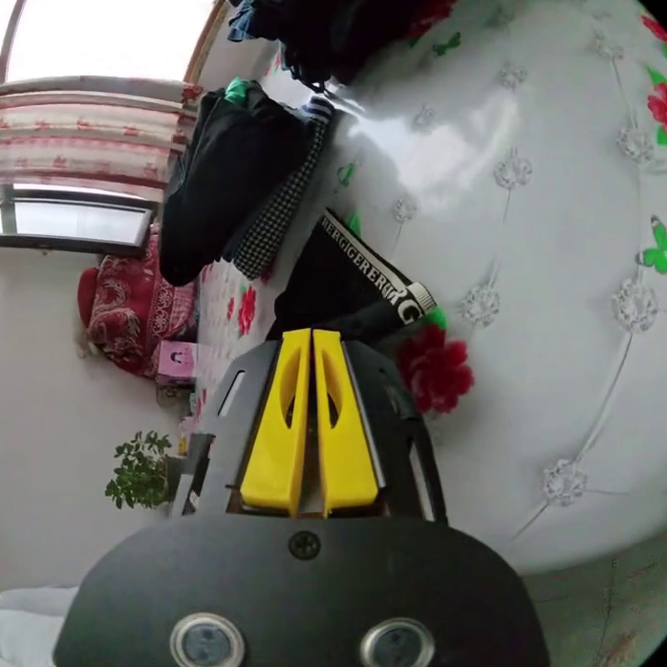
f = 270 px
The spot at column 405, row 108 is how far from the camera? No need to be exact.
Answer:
~30 cm
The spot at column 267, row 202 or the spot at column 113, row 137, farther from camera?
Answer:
the spot at column 113, row 137
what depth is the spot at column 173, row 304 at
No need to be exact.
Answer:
~149 cm
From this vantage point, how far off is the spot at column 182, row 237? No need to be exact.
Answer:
~42 cm
